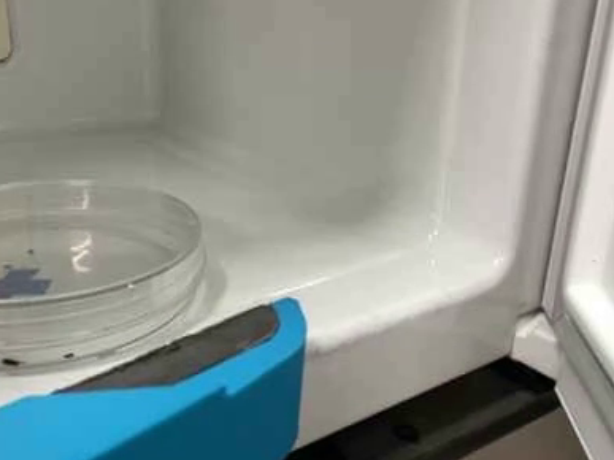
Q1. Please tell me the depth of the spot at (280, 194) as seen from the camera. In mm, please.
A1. 307 mm

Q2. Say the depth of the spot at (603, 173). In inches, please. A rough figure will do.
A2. 8 in

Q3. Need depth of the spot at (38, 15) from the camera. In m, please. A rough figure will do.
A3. 0.35 m

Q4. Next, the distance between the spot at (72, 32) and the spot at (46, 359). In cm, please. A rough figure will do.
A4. 24 cm

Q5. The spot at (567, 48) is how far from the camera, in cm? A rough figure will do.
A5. 20 cm

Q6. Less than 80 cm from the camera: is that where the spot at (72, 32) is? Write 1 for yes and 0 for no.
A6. 1

